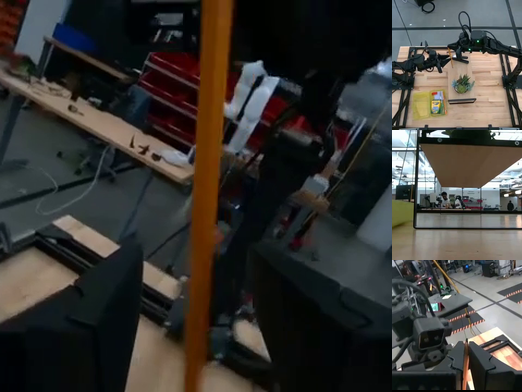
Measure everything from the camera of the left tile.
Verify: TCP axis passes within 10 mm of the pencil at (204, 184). No
